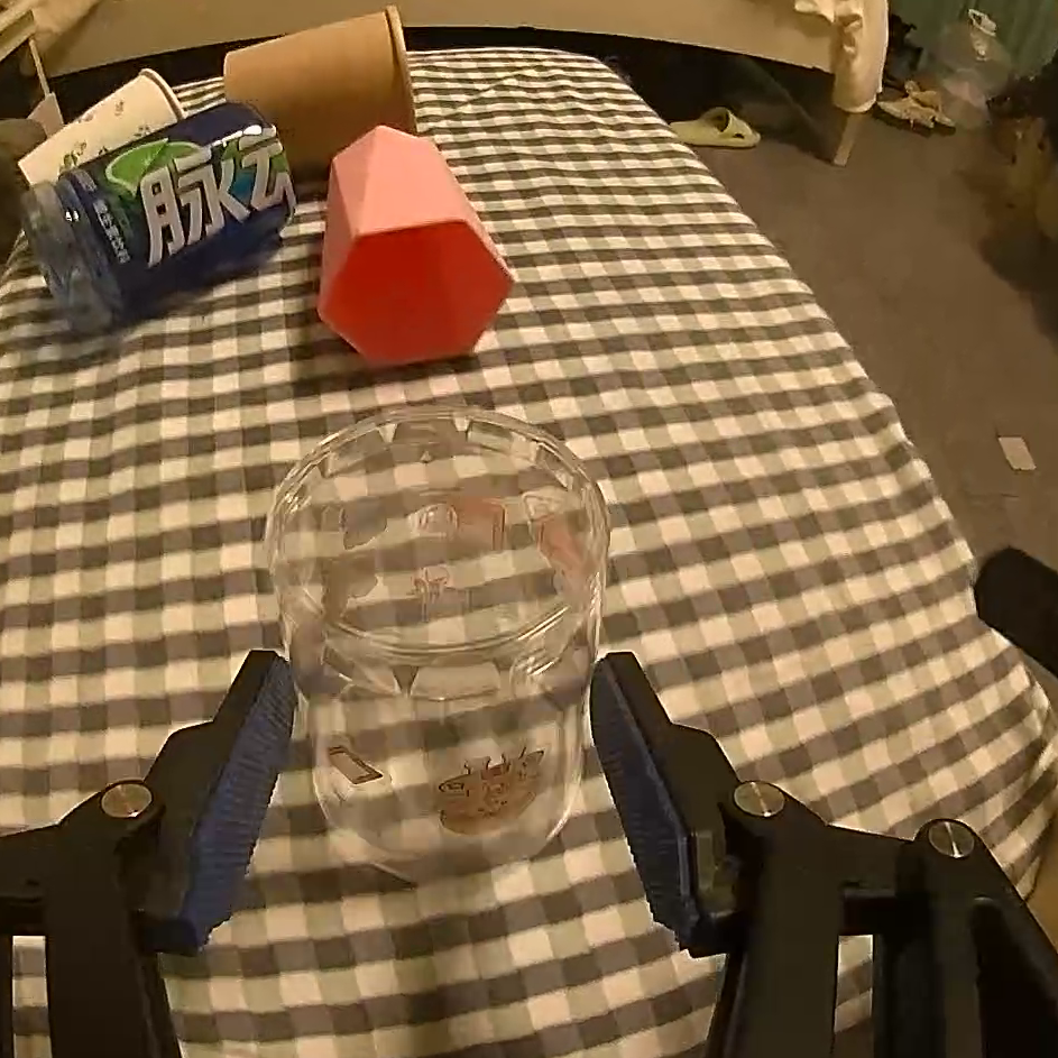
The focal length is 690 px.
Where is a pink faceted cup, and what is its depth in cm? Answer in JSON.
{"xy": [403, 251], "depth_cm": 21.6}
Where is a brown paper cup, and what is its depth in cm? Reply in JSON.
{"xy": [325, 71], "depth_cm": 27.4}
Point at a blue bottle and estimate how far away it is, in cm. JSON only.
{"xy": [162, 207], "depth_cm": 23.7}
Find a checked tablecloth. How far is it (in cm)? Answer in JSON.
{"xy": [746, 419], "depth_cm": 24.6}
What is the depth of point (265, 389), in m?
0.250
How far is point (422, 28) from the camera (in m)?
1.237
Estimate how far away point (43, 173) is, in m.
0.259
